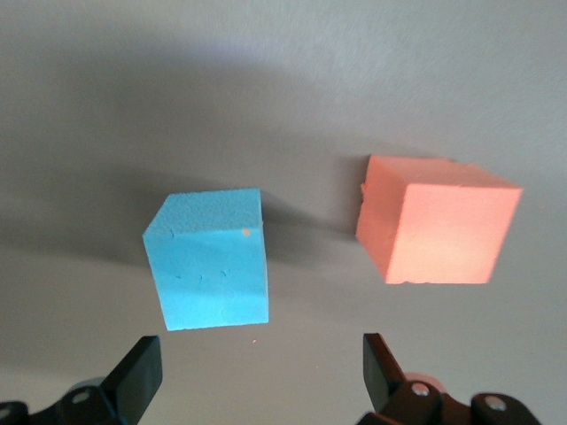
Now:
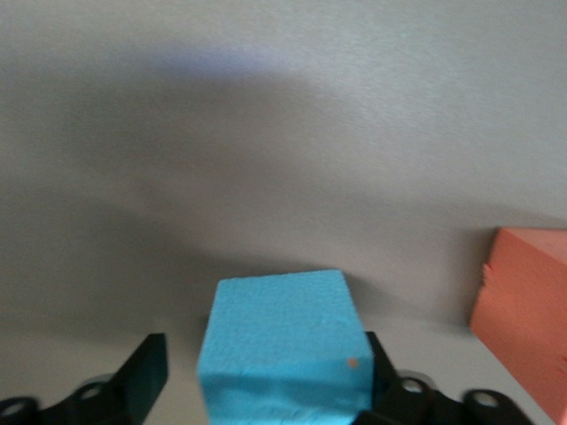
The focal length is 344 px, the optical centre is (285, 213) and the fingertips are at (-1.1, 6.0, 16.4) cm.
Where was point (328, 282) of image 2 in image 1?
[247, 194]
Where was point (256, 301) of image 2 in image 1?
[192, 204]
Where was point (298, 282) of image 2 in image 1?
[225, 194]
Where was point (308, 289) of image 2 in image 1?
[231, 198]
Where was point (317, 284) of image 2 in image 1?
[239, 195]
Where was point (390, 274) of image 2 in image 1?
[294, 192]
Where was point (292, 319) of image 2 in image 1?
[214, 212]
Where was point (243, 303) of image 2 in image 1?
[182, 205]
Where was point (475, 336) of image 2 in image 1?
[356, 239]
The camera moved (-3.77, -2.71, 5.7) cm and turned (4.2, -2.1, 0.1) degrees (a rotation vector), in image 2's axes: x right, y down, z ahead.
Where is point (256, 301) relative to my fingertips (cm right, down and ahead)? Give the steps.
In image 1: (192, 204)
Lens distortion: small
Without the rotation = (192, 204) rotated by (-4.2, 2.1, -0.1) degrees = (205, 229)
Parallax in y = 229 - 301 = -72 px
Pixels from centre = 229 - 213 = 16 px
Depth = (focal length × move down - pixels from centre × move ahead) / parallax = (344 × (-2.71) - 16 × 5.7) / (-72) = (-932.24 - 91.2) / (-72) = -1023.44 / (-72) = 14.2 cm
Right of the camera = (x - centre x) × depth / focal length = (256 - 285) × 14.2 / 344 = -1.2 cm
Down from the camera = (y - centre y) × depth / focal length = (301 - 213) × 14.2 / 344 = 3.6 cm
From the fingertips = (right, down, depth) - fingertips = (-1.2, 3.6, 14.2) - (-1.1, 6.0, 16.4) = (-0.1, -2.4, -2.2) cm
If I closed now, would that point be between the fingertips? no
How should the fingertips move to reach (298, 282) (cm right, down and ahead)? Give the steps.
In image 1: (225, 194)
Lens distortion: small
Without the rotation = (225, 194) rotated by (-4.2, 2.1, -0.1) degrees = (238, 219)
Parallax in y = 219 - 282 = -63 px
Pixels from centre = 219 - 213 = 6 px
Depth = (focal length × move down - pixels from centre × move ahead) / parallax = (344 × (-2.71) - 6 × 5.7) / (-63) = (-932.24 - 34.2) / (-63) = -966.44 / (-63) = 15.3 cm
Right of the camera = (x - centre x) × depth / focal length = (298 - 285) × 15.3 / 344 = 0.6 cm
Down from the camera = (y - centre y) × depth / focal length = (282 - 213) × 15.3 / 344 = 3.1 cm
From the fingertips = (right, down, depth) - fingertips = (0.6, 3.1, 15.3) - (-1.1, 6.0, 16.4) = (1.7, -2.9, -1.1) cm
If I closed now, would that point be between the fingertips? no
